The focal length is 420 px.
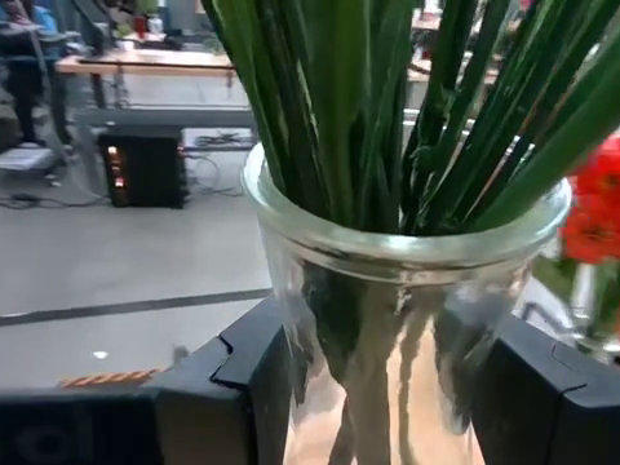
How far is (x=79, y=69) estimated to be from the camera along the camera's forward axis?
2667 mm

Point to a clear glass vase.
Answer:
[403,322]

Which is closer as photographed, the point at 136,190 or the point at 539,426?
the point at 539,426

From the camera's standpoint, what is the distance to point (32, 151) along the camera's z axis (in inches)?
127.77

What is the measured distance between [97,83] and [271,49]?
11.060 feet

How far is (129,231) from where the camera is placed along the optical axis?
263.0 centimetres

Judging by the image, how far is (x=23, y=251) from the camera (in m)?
2.431

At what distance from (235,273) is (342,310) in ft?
7.467

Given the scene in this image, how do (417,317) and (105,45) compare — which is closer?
(417,317)

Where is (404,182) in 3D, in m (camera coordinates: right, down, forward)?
(0.016, -0.008, 0.069)

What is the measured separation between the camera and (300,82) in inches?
2.44

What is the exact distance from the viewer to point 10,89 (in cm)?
310.2

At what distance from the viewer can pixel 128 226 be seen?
8.821ft

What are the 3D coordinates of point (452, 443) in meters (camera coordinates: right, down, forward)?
(0.030, 0.044, 0.084)

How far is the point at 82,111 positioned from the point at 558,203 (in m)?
3.230

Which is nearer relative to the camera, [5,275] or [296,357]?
[296,357]

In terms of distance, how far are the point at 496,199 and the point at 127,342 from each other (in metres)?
2.020

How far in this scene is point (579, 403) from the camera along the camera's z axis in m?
0.054
